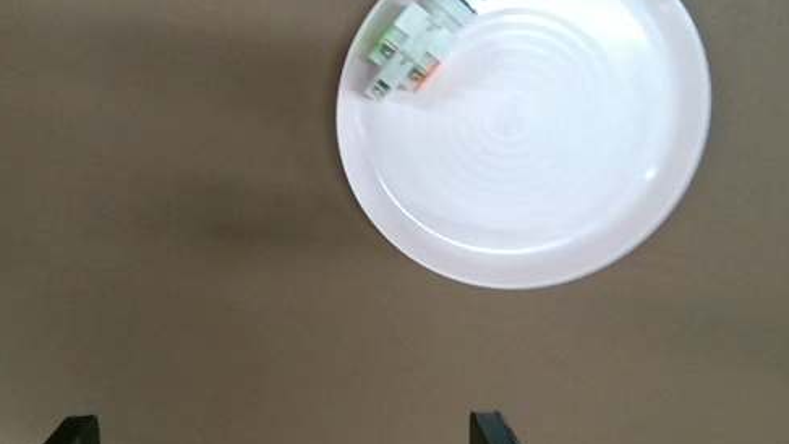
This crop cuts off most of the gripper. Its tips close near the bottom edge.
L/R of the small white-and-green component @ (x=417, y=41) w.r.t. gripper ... right
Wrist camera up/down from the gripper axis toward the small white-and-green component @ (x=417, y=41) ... up
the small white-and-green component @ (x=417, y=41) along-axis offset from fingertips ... 148 millimetres
